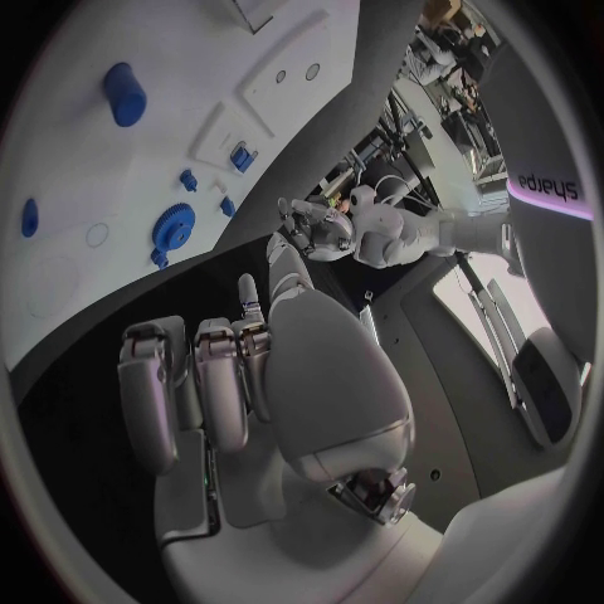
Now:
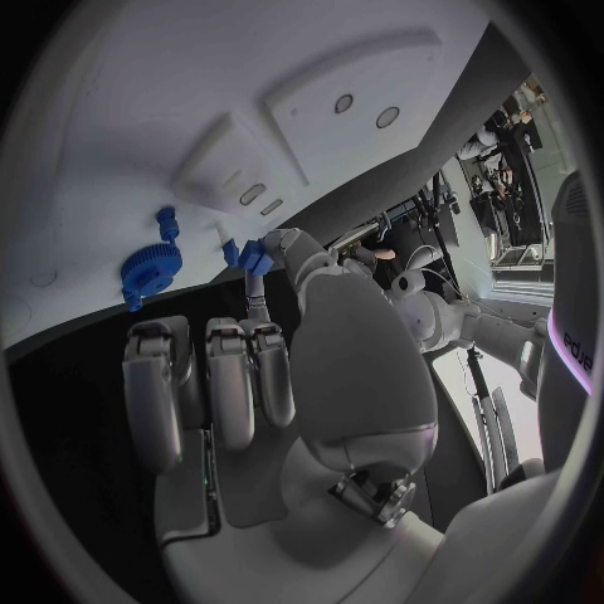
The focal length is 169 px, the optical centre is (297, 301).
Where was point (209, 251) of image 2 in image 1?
[211, 210]
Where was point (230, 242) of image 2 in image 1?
[226, 198]
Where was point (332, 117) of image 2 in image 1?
[277, 86]
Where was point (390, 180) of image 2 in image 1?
[342, 117]
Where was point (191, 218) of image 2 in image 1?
[201, 176]
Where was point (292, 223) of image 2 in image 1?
[269, 176]
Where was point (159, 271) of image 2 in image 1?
[181, 222]
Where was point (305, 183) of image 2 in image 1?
[271, 135]
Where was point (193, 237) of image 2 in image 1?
[200, 196]
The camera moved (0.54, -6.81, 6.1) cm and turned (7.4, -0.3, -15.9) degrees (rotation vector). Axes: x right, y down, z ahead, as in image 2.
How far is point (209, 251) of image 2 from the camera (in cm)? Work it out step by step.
Same point in image 1: (211, 210)
Lens distortion: too large to triangulate
Depth by eye ≈ 18.5 cm
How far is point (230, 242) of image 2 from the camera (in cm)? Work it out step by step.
Same point in image 1: (226, 198)
Lens distortion: too large to triangulate
Depth by eye ≈ 19.1 cm
